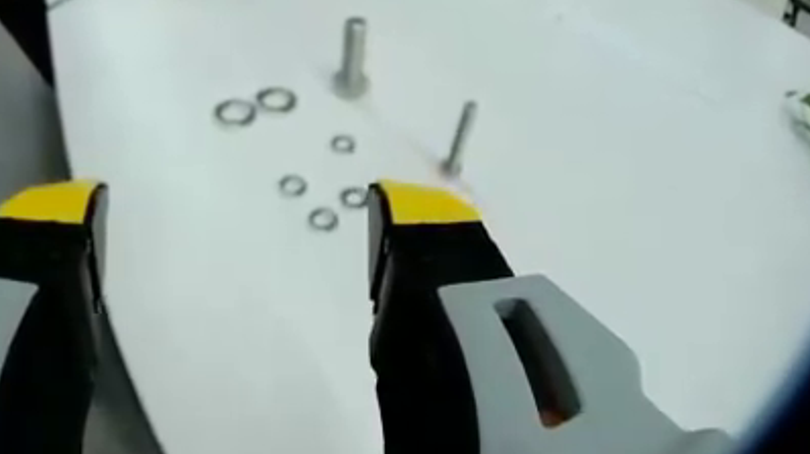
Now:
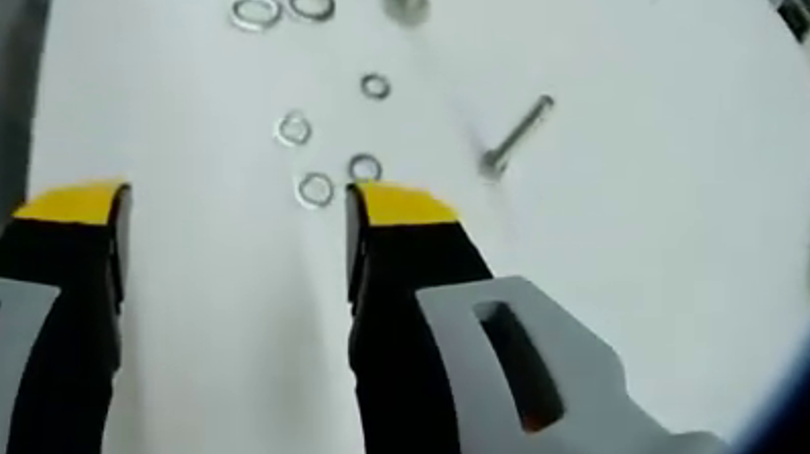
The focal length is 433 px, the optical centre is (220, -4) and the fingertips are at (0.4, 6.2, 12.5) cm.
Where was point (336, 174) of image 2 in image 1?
[332, 206]
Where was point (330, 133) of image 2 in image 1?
[318, 182]
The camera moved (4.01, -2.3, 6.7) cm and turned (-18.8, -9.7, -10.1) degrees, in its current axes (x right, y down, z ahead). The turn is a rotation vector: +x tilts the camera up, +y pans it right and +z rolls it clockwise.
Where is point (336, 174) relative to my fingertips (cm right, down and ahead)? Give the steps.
In image 1: (332, 206)
Lens distortion: too large to triangulate
Estimated depth ≈ 19.3 cm
Right of the camera ≈ 5.7 cm
Down from the camera ≈ 8.7 cm
Offset = (right, down, depth) - fingertips = (5.7, 8.7, 19.3) - (0.4, 6.2, 12.5) = (5.3, 2.5, 6.8) cm
Between the fingers? no
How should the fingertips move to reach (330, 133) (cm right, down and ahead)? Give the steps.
In image 1: (318, 182)
Lens distortion: too large to triangulate
Estimated depth ≈ 21.1 cm
Right of the camera ≈ 5.7 cm
Down from the camera ≈ 7.1 cm
Offset = (right, down, depth) - fingertips = (5.7, 7.1, 21.1) - (0.4, 6.2, 12.5) = (5.3, 0.9, 8.6) cm
Between the fingers? no
